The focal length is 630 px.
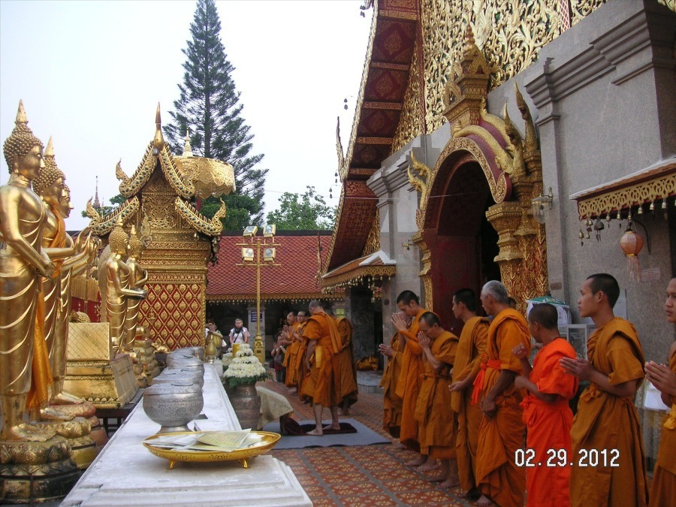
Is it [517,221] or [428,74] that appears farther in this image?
[428,74]

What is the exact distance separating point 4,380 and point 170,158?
8.65 meters

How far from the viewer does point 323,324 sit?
8031mm

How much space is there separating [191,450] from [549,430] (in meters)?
2.34

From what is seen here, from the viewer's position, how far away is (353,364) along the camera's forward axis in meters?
8.73

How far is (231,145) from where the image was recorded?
96.4ft

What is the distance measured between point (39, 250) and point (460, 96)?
18.3 feet

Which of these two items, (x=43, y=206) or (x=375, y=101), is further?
(x=375, y=101)

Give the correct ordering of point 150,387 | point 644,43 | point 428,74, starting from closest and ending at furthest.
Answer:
point 150,387 → point 644,43 → point 428,74

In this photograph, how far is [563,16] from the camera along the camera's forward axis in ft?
19.9

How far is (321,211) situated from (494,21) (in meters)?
27.9

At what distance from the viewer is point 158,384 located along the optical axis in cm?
311

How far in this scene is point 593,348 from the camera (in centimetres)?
336

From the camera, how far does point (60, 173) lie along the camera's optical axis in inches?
171

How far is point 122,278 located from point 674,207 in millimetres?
5854

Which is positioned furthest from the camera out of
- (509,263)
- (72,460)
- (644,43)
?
(509,263)

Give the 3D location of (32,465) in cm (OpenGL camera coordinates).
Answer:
(-159, -110, -326)

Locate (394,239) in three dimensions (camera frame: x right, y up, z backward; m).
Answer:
(0.98, 0.23, -10.88)

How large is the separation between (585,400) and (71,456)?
2.87m

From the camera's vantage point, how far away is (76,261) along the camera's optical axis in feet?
15.7

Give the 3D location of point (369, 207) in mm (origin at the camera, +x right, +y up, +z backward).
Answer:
(630, 904, -12367)

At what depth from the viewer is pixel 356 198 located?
12188 mm

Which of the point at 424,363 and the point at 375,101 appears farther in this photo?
the point at 375,101
